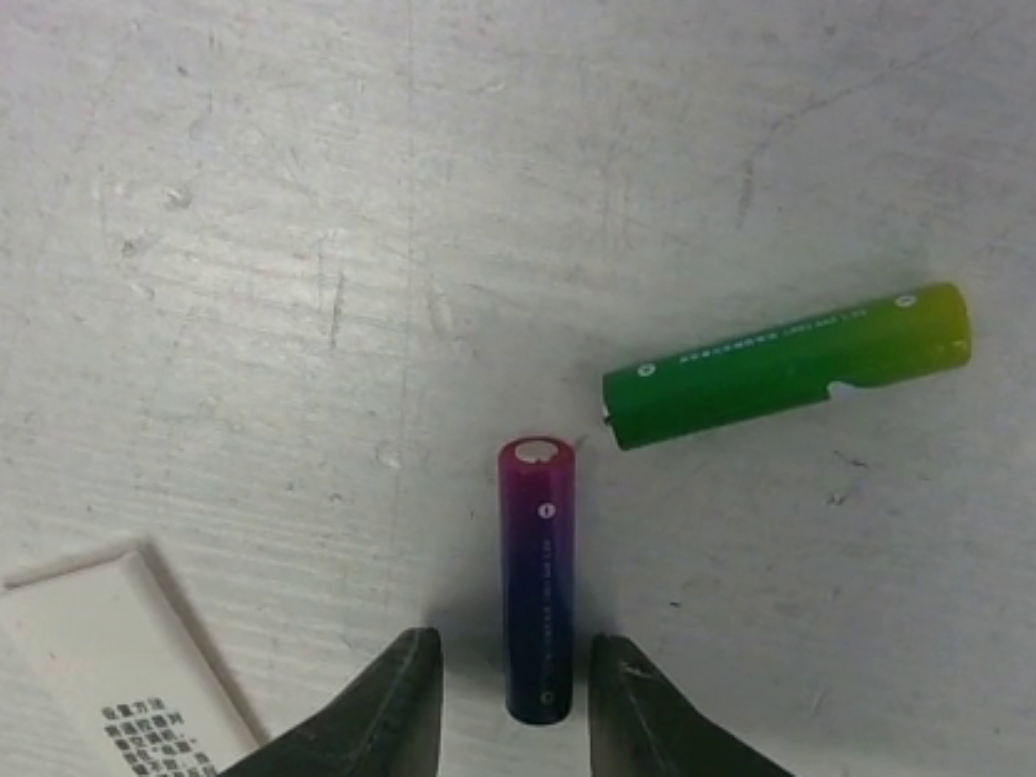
1. Looking at this image, is the green-yellow battery at (915, 334) placed to the right or the left of the purple-blue battery at (539, 461)?
right
2. To land on the green-yellow battery at (915, 334), should the purple-blue battery at (539, 461) move up or down on screen?
up
